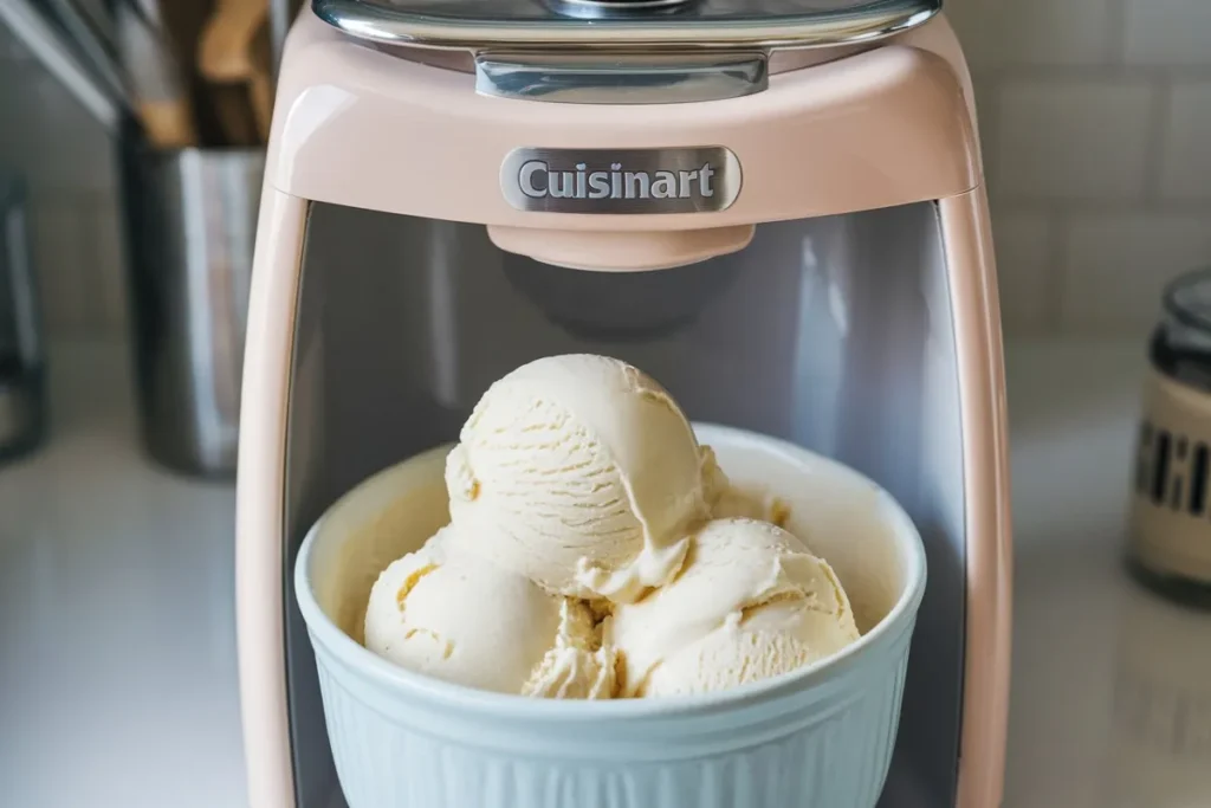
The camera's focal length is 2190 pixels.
<question>How far away from the viewer does the metal handle near (620, 77) sit? I need it in centimetres. Tell me briefly.</question>
<answer>Approximately 58.8 cm.</answer>
<question>How far away from the viewer does the cuisinart logo plate sit? I need it in centimetres. Tell me briefly.</question>
<answer>Approximately 58.7 cm.</answer>
<question>How far away from the viewer does the spot at (363, 346) sit? I need it in centimetres. Tell me briefly.</question>
<answer>Approximately 67.4 cm.</answer>
<question>How far away from the viewer does the spot at (862, 251) sit? I need it in centimetres. Tell me briefly.</question>
<answer>Approximately 67.2 cm.</answer>
<question>How far away from the viewer does the spot at (167, 1) sit? I need it in centimetres. Tell me briefly.</question>
<answer>Approximately 77.8 cm.</answer>
<question>How far away from the viewer does the spot at (199, 175) sit? I need it in centimetres. Tell me briefly.</question>
<answer>Approximately 81.7 cm.</answer>
<question>Tell me the distance between the spot at (199, 175) and the spot at (363, 346). I need it in centimetres. Tell me briefly.</question>
<answer>~17.6 cm</answer>
